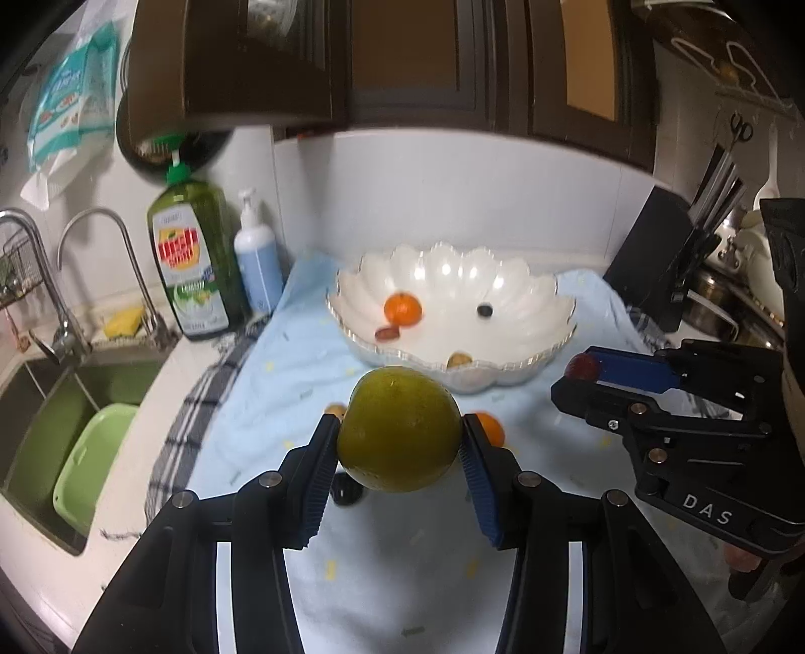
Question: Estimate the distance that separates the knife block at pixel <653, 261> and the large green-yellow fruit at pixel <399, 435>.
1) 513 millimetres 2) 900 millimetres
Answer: 1

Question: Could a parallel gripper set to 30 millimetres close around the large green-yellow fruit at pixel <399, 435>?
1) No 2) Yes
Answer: 1

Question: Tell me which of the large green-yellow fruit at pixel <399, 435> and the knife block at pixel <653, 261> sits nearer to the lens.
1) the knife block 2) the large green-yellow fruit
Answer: 2

